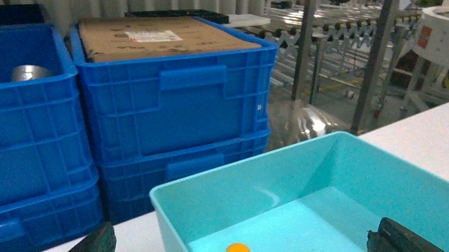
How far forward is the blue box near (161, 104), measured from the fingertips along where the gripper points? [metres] Approximately 0.381 m.
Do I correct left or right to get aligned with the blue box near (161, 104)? Pretty sure it's left.
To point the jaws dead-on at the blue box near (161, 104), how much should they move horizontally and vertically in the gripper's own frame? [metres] Move 0.092 m left and 0.109 m down.
